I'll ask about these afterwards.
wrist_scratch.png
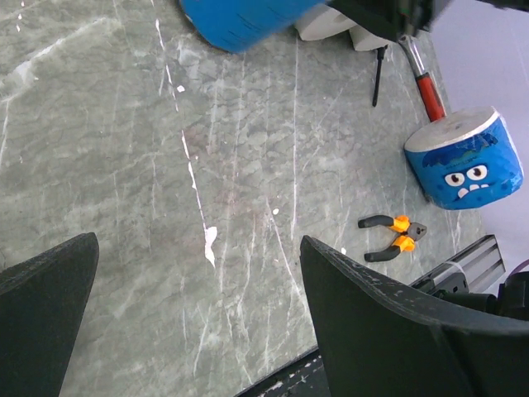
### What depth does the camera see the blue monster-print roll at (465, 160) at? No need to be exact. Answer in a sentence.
The blue monster-print roll at (465, 160) appears at a camera distance of 45 cm.

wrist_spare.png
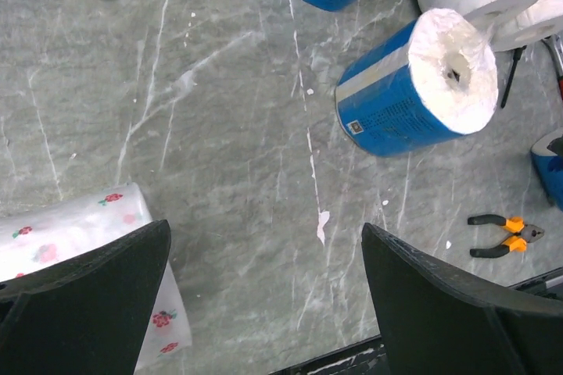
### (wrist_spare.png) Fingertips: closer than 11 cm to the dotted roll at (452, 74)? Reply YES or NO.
NO

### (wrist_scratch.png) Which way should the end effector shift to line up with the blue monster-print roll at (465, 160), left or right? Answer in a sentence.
The side of the gripper that the blue monster-print roll at (465, 160) is on is the right.

